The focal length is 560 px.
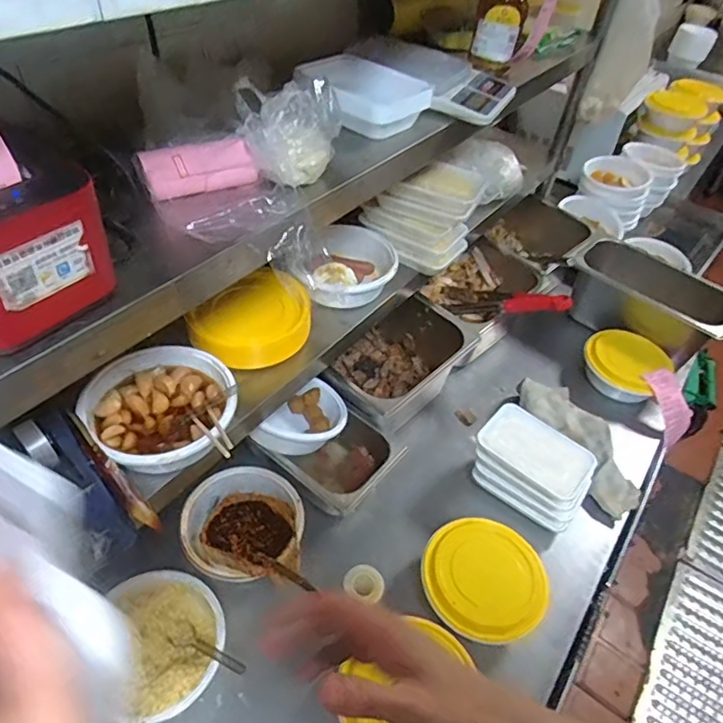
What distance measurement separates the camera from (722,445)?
87.63 inches

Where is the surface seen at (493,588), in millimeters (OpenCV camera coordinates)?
(182, 313, 772)

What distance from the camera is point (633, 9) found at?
97.2cm

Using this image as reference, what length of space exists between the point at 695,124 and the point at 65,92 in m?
1.603

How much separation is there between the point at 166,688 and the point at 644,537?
1.740m

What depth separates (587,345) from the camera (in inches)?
45.12

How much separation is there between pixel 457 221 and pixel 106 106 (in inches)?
19.85

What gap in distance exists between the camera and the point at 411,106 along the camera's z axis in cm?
71.1

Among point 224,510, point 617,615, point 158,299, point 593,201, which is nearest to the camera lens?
point 158,299

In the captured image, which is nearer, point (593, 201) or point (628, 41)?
point (628, 41)

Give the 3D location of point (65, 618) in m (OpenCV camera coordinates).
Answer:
(-0.133, 0.115, 0.251)

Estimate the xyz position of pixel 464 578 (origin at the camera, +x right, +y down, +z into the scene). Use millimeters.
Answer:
(142, 300, 773)

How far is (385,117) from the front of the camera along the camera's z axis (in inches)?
27.40

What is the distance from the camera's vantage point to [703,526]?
1.963 meters

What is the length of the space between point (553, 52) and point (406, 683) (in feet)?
3.493

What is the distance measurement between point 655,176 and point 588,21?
60.7 cm

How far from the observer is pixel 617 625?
164.3 centimetres

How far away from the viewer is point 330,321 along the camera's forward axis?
2.767 ft

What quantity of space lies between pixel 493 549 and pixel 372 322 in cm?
49.3

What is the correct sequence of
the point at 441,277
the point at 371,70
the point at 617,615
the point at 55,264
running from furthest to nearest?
the point at 617,615 > the point at 441,277 > the point at 371,70 > the point at 55,264

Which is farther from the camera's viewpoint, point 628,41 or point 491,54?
point 628,41

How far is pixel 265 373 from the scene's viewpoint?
0.805 m

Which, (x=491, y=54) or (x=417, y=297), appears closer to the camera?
(x=491, y=54)
